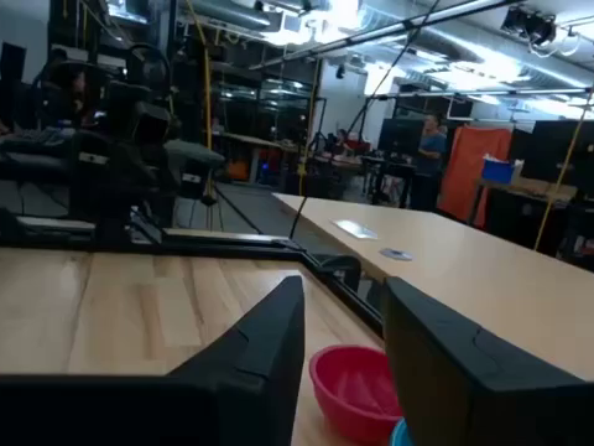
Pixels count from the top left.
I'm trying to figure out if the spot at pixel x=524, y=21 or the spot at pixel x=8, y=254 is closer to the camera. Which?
The spot at pixel x=8, y=254
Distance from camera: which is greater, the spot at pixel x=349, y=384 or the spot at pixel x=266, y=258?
The spot at pixel x=266, y=258
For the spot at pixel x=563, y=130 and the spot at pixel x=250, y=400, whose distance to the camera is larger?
The spot at pixel x=563, y=130
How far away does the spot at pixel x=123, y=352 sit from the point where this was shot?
43.5cm
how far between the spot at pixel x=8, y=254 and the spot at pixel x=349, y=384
56.2cm
